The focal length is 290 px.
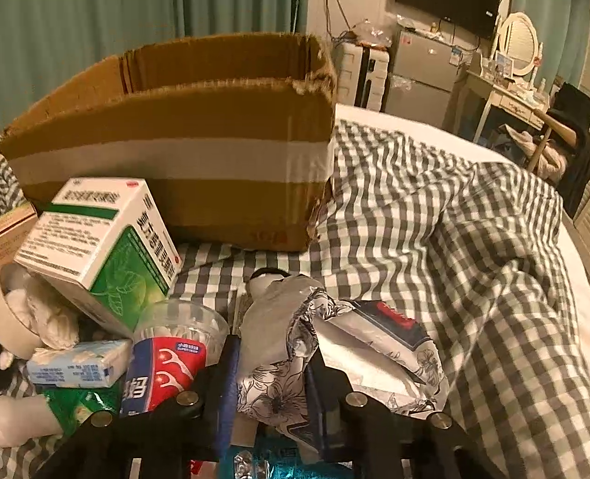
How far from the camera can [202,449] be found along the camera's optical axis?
5.4cm

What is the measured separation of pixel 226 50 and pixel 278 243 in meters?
0.257

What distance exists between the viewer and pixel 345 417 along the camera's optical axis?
0.218ft

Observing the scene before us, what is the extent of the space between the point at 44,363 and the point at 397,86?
5.835 ft

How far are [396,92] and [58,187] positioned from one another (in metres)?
1.693

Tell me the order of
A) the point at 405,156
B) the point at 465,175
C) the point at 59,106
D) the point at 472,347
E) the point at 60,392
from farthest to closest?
the point at 405,156 > the point at 465,175 > the point at 59,106 > the point at 472,347 > the point at 60,392

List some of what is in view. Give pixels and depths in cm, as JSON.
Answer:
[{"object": "green-and-white medicine box", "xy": [105, 243], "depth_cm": 12.8}, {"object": "crumpled flower-print foil wrapper", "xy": [318, 345], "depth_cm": 10.6}, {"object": "floss-pick tub", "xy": [170, 349], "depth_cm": 13.0}, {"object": "checked bedcover", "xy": [457, 238], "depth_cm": 24.7}, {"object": "cardboard box", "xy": [179, 146], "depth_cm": 15.6}, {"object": "small blue pack", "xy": [77, 368], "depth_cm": 12.3}]

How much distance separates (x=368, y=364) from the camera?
10.7 cm

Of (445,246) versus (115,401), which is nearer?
(115,401)

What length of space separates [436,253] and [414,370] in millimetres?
195

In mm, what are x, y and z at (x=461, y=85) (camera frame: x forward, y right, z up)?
(1491, 1135, 1069)

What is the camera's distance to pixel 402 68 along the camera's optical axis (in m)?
1.326

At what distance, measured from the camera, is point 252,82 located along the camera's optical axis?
0.135 m

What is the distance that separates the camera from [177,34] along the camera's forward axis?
1552 mm

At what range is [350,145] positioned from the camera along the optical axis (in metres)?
0.365

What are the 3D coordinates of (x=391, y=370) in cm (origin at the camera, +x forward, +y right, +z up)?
(10.6, 4.2, -5.4)

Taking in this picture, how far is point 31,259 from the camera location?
0.377 feet

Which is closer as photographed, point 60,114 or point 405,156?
point 60,114
